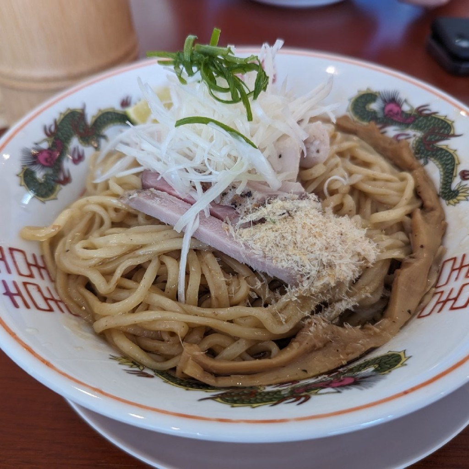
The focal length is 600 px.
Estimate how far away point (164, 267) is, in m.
0.26
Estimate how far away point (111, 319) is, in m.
0.24
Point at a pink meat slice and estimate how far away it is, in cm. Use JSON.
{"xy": [205, 231], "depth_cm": 24.6}
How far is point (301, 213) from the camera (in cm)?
23.8
